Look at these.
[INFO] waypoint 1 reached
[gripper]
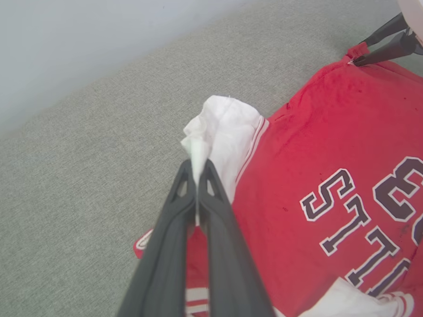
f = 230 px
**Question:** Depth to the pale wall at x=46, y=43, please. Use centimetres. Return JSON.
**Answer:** {"estimate_cm": 39.2}

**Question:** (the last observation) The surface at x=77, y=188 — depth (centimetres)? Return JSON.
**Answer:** {"estimate_cm": 24.3}

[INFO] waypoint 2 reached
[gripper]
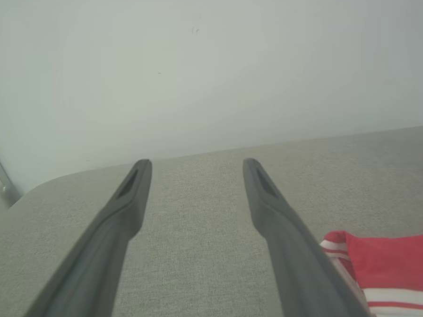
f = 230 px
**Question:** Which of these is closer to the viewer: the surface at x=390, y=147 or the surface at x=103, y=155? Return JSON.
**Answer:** {"estimate": "surface at x=390, y=147"}

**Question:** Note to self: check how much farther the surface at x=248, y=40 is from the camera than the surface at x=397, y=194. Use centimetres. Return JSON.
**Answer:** {"estimate_cm": 26.3}

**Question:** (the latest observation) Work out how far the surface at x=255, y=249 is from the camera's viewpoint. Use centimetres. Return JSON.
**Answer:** {"estimate_cm": 26.6}

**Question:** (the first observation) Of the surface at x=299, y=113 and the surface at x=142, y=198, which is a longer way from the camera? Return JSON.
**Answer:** {"estimate": "surface at x=299, y=113"}

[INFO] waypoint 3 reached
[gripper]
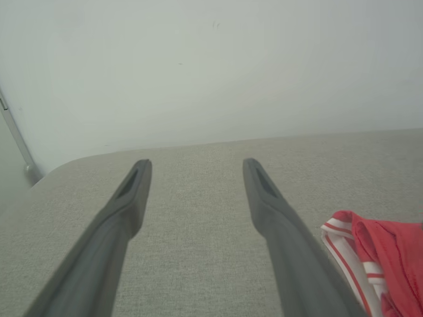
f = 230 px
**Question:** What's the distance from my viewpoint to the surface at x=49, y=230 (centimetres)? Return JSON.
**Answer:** {"estimate_cm": 31.7}

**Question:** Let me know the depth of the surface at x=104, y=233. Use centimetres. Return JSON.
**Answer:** {"estimate_cm": 7.3}

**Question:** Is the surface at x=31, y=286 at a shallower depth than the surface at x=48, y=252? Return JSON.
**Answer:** {"estimate": true}

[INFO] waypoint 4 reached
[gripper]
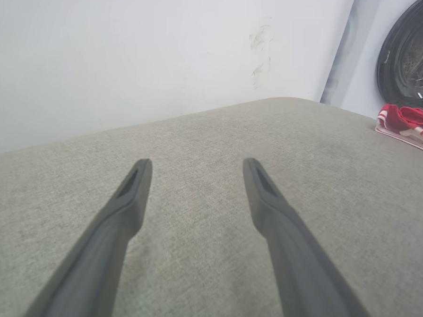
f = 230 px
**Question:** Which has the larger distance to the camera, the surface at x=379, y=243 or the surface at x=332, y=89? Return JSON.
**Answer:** {"estimate": "surface at x=332, y=89"}

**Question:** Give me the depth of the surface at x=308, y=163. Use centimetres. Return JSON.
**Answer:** {"estimate_cm": 24.8}

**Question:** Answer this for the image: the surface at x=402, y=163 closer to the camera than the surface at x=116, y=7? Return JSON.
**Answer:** {"estimate": true}

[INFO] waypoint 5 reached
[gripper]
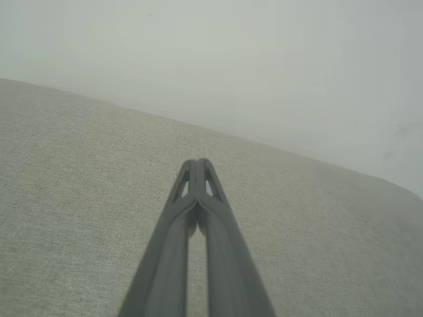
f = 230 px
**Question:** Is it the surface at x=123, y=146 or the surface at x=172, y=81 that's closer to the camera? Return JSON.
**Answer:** {"estimate": "surface at x=123, y=146"}

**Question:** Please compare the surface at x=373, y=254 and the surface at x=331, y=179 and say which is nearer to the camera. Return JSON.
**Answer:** {"estimate": "surface at x=373, y=254"}

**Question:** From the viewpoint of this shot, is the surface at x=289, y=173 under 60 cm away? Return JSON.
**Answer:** {"estimate": true}

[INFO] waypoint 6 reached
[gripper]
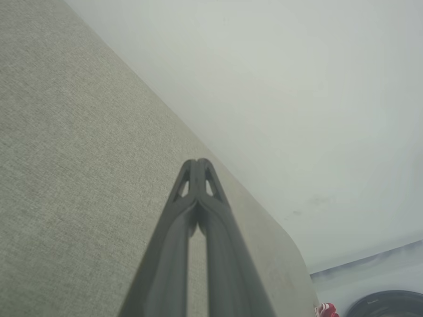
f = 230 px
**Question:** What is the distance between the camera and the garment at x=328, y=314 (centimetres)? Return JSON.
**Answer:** {"estimate_cm": 53.5}

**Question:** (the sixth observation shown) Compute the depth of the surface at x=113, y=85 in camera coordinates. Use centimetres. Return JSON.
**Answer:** {"estimate_cm": 30.8}

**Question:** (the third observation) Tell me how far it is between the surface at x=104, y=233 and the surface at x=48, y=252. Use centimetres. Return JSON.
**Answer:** {"estimate_cm": 28.4}

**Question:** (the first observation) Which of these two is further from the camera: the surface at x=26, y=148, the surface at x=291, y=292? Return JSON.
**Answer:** {"estimate": "surface at x=26, y=148"}

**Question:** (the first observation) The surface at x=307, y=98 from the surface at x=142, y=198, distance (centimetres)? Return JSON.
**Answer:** {"estimate_cm": 22.8}

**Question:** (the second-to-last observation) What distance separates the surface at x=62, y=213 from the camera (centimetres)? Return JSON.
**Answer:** {"estimate_cm": 21.4}

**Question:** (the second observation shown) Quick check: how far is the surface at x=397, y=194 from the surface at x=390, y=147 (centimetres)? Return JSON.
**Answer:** {"estimate_cm": 16.5}

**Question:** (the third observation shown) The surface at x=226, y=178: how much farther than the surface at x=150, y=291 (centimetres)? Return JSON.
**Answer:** {"estimate_cm": 15.0}

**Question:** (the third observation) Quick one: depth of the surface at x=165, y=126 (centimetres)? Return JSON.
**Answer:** {"estimate_cm": 71.3}

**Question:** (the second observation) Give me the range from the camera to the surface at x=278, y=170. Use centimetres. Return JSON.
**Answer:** {"estimate_cm": 40.4}

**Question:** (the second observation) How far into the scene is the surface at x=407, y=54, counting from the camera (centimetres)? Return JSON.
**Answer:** {"estimate_cm": 62.4}

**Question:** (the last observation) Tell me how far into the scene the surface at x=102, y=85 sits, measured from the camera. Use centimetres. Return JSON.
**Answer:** {"estimate_cm": 28.6}

